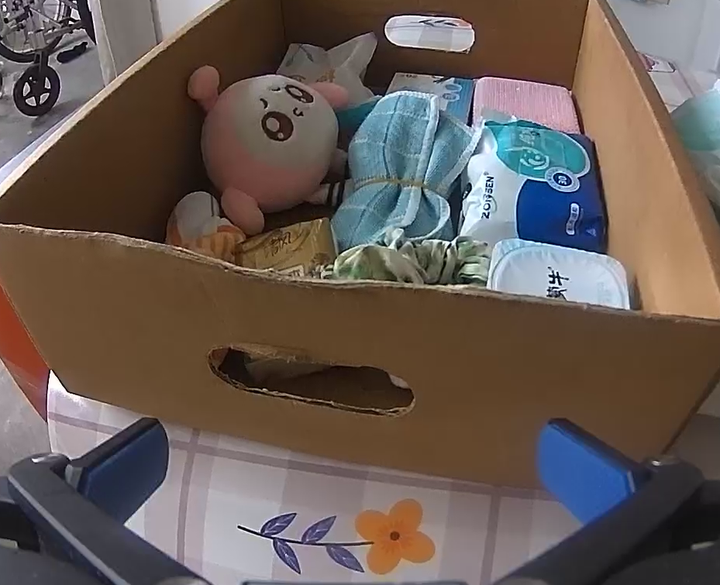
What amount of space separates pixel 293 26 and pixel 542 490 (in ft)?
1.476

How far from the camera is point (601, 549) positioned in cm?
6.7

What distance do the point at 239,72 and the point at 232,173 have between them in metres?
0.123

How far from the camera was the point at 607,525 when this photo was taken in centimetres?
7.3

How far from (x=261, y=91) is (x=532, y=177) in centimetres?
17.7

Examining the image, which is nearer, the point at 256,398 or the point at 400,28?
the point at 256,398

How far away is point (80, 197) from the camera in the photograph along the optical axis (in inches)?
10.64

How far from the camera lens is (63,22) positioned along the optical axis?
1.659m

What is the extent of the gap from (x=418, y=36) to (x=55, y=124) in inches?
60.97

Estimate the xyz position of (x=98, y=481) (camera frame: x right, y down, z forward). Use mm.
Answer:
(-50, 36, 99)

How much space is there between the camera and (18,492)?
0.079 metres

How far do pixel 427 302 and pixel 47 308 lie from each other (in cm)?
17.4

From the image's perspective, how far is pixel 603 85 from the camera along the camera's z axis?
1.185 ft

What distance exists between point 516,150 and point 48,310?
277 millimetres

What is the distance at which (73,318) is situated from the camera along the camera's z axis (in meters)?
0.240

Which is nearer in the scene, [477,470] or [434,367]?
[434,367]

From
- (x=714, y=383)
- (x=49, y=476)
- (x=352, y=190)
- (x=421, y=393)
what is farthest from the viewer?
(x=352, y=190)

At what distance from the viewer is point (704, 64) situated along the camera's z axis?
1601 mm

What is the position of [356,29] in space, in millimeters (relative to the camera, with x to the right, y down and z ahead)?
(-2, -239, 495)

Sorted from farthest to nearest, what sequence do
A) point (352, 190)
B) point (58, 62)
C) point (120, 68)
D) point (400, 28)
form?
point (58, 62) > point (120, 68) > point (400, 28) > point (352, 190)

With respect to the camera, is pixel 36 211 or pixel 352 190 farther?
pixel 352 190

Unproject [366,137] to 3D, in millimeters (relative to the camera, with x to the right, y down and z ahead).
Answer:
(5, -99, 366)

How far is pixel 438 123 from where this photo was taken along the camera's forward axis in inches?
14.45
